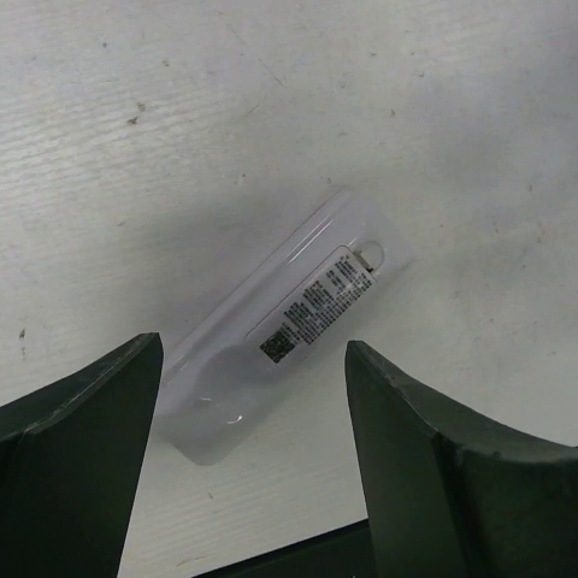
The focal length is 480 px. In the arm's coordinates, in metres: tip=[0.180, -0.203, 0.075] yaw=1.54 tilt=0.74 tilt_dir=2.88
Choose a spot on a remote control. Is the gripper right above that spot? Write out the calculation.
Remote control: pixel (288, 325)
Spot straight below the gripper: (234, 320)
Offset right in the picture ≈ 0.021 m
Offset up in the picture ≈ -0.002 m
Picture right, in the arm's axes = (cos(yaw), sin(yaw)) = (cos(1.54), sin(1.54)) = (0.031, 1.000)
Picture up, in the arm's axes = (-sin(yaw), cos(yaw)) = (-1.000, 0.031)
Move = offset right × picture right + offset up × picture up = 0.021 × (0.031, 1.000) + (-0.002) × (-1.000, 0.031) = (0.003, 0.021) m
Goal = tip + move = (0.180, -0.203) + (0.003, 0.021) = (0.183, -0.182) m
Distance to move = √(0.003² + 0.021²) = 0.021 m
Lined up (within 0.02 m)? 0.021 ≥ 0.02, so no
